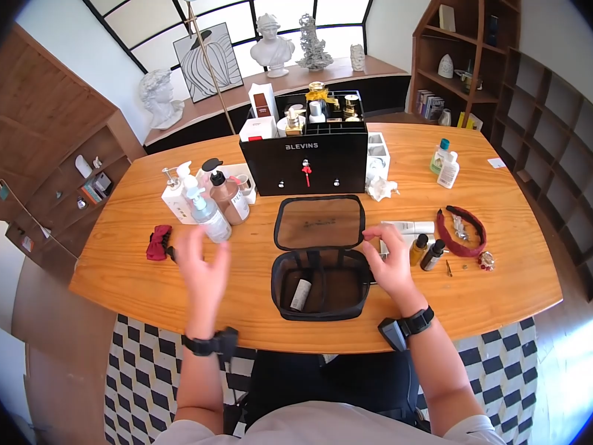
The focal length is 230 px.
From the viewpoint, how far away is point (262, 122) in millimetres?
510

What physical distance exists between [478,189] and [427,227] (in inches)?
12.31

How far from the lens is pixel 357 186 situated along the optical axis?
0.59 meters

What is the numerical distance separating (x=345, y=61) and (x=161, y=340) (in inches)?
115.41

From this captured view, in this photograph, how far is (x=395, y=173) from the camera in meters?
0.64

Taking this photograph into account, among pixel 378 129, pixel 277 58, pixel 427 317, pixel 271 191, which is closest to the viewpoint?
pixel 427 317

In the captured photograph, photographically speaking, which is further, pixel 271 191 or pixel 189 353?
pixel 271 191

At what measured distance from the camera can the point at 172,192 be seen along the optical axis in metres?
0.56

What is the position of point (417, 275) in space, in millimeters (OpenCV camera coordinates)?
(267, 119, 444)

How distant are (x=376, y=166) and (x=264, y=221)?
33.7 centimetres

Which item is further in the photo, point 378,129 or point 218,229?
point 378,129

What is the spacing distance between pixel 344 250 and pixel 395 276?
11.2cm

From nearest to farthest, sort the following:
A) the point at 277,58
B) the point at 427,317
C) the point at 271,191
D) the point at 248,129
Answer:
the point at 427,317 < the point at 248,129 < the point at 271,191 < the point at 277,58

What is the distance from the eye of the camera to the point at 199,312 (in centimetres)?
34.1

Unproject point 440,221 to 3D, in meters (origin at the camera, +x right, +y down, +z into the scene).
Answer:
(0.363, -0.001, 0.495)

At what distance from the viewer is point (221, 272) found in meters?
0.36

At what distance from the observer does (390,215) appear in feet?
1.81

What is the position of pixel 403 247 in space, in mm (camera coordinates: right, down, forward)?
(177, 42, 347)

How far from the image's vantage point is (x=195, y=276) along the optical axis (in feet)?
1.14

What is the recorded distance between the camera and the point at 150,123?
1.66 meters

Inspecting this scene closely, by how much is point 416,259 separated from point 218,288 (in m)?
0.41

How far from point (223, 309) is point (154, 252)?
0.921 feet

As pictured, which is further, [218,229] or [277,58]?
[277,58]
